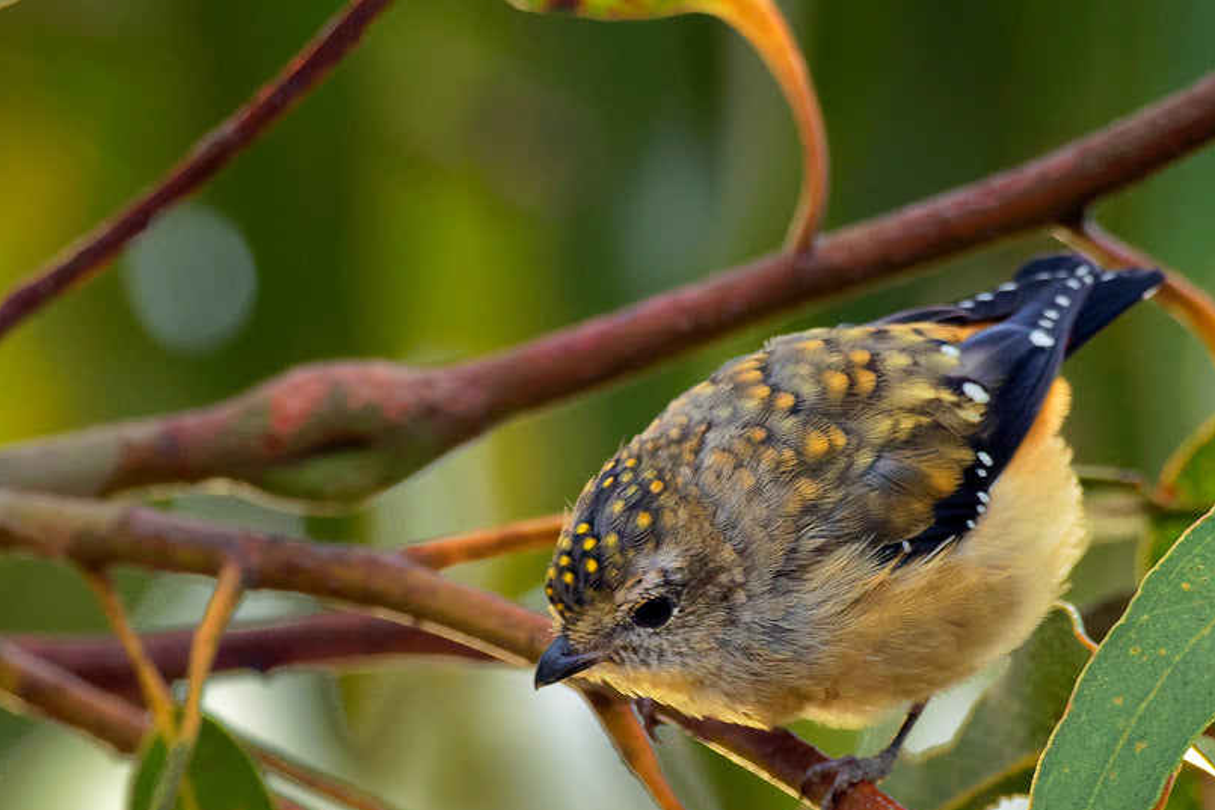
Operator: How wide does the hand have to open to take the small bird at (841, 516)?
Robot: 5.0 cm.
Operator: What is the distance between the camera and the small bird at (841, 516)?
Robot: 33.3 cm.
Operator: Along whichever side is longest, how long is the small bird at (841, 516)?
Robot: 9.5 cm.
